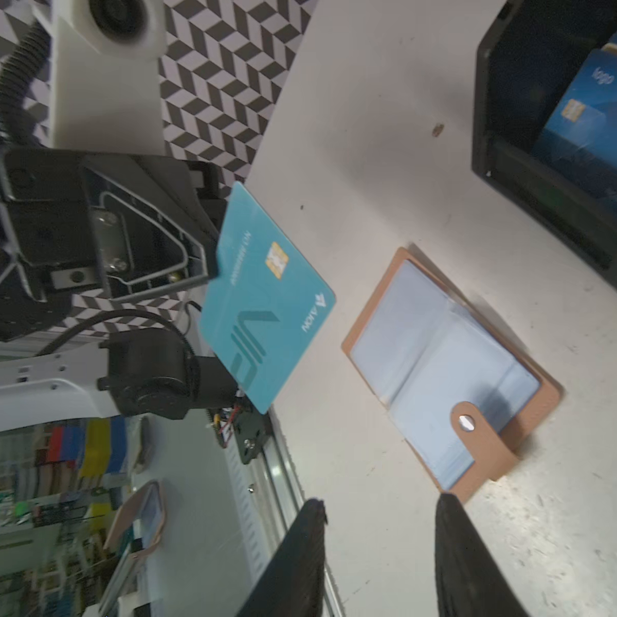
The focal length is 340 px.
the teal card at (266, 305) depth along approach from fingertips:
6.8 centimetres.
L/R offset from the gripper to the teal card at (266, 305):
4.0 centimetres left.
Image vertical correction to aim the gripper at the teal card at (266, 305):
Up.
